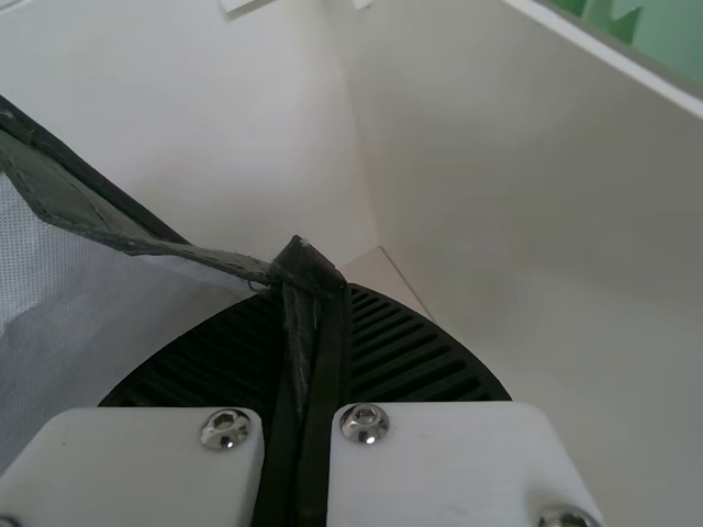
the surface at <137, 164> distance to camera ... 33.5 centimeters
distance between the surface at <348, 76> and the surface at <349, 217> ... 19.2 centimeters
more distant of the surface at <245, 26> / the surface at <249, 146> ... the surface at <249, 146>
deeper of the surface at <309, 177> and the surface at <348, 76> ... the surface at <309, 177>
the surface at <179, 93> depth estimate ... 31.1 centimeters
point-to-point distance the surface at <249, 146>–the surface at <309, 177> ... 7.6 centimeters
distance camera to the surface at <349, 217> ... 50.9 centimeters
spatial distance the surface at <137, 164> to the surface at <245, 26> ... 13.3 centimeters
